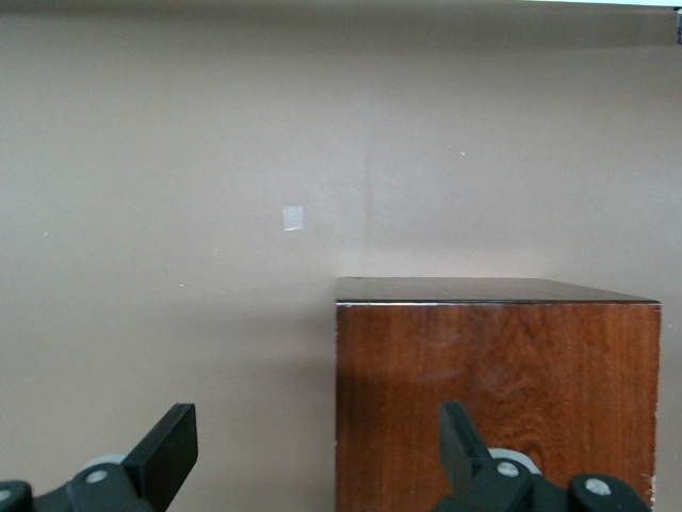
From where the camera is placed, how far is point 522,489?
9.8 centimetres

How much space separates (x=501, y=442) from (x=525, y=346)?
0.08 m

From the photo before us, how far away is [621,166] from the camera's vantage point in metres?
0.53

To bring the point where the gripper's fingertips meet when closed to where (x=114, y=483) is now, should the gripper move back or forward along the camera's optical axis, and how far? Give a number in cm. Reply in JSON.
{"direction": "back", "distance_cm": 6.1}

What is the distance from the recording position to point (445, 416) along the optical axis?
15.8 cm

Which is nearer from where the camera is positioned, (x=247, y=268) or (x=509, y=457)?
(x=509, y=457)

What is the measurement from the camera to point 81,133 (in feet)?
1.69

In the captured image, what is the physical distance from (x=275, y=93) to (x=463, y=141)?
0.801 ft

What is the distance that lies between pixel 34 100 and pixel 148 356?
352mm

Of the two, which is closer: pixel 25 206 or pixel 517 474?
pixel 517 474

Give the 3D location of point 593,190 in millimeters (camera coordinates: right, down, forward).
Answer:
(320, -90, 528)

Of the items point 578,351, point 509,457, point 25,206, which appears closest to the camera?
point 509,457

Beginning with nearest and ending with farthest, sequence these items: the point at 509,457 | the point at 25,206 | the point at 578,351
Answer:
the point at 509,457, the point at 578,351, the point at 25,206

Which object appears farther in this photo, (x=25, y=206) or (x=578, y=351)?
(x=25, y=206)

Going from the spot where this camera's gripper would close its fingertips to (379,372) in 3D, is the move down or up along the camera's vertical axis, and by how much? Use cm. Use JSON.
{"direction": "down", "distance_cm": 2.4}

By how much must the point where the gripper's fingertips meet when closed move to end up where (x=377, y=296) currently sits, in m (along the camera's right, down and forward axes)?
(0.038, -0.033, 0.177)

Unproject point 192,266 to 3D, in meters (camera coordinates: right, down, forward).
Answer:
(-0.193, 0.007, 0.523)

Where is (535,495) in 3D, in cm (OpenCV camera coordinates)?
(4.6, 5.7, 9.9)

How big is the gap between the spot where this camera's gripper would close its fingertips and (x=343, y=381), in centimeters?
15.8

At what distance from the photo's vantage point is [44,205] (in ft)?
1.70

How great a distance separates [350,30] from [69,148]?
1.256 feet

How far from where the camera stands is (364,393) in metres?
0.32

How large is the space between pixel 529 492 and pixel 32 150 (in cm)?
63.4

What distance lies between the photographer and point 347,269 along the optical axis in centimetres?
52.6

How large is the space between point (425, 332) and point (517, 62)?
1.309 ft

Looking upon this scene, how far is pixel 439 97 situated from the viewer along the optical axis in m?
0.52

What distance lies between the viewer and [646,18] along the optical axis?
1.711 feet
